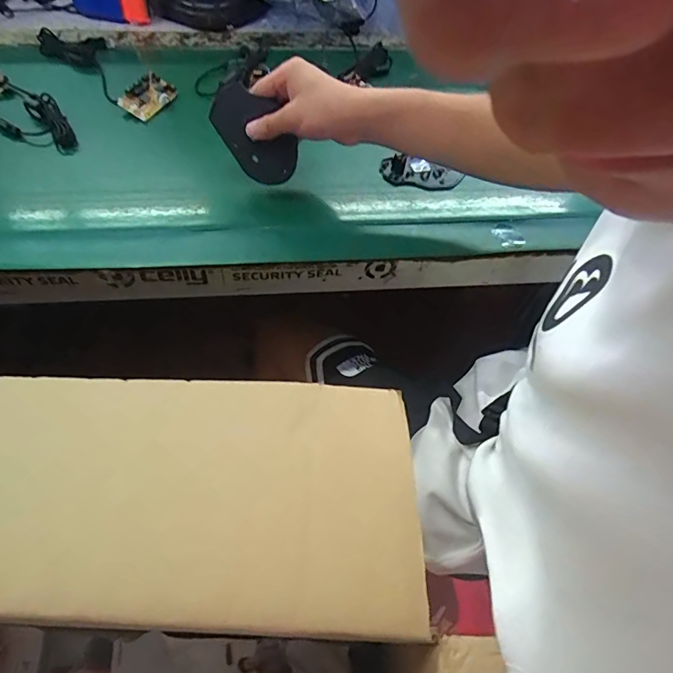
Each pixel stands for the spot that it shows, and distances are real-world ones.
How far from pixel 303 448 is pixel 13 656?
322 millimetres

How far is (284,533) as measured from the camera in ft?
0.879

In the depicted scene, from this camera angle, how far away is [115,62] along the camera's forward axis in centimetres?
68.2

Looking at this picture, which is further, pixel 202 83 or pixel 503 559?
pixel 202 83

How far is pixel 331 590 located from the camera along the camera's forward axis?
24.6 cm

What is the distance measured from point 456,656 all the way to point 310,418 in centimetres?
17.3

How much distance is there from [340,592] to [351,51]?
0.795m

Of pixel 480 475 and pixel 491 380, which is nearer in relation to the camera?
pixel 480 475

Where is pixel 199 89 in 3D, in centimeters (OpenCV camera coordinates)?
(-19.7, -34.7, 64.5)

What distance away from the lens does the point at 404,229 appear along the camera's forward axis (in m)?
0.528

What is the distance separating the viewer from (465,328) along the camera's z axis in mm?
634

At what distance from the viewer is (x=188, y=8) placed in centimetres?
79.3

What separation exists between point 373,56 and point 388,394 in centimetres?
59.8

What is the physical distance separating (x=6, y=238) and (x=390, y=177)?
443 mm

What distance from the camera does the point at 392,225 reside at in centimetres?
52.5

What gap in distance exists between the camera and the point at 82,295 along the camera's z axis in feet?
1.544

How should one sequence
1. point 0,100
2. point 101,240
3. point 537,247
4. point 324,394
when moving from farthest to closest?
point 0,100, point 537,247, point 101,240, point 324,394

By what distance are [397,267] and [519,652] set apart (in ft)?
1.249

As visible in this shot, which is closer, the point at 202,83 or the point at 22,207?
the point at 22,207

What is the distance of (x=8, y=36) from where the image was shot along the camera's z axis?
0.698 m

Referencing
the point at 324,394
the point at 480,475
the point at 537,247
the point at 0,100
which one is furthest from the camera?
the point at 0,100

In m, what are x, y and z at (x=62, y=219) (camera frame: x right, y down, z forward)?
(-0.304, -0.128, 0.472)

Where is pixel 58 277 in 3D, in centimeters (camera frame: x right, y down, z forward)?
(-29.1, -6.1, 44.1)
